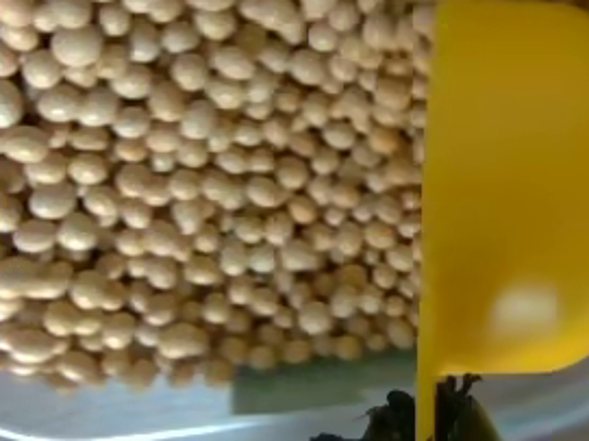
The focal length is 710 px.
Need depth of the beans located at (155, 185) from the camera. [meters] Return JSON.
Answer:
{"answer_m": 0.134}
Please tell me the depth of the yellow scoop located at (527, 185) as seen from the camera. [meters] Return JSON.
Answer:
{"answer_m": 0.095}
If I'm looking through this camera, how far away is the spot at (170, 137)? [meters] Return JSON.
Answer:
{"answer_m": 0.129}
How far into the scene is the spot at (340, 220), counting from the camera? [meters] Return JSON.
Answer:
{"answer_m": 0.145}
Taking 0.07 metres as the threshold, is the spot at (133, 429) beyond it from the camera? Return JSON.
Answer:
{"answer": true}
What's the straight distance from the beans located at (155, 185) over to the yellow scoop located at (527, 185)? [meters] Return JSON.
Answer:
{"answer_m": 0.070}
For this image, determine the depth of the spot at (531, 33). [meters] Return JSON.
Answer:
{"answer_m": 0.098}
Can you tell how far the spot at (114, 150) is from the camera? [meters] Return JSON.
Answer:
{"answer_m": 0.132}
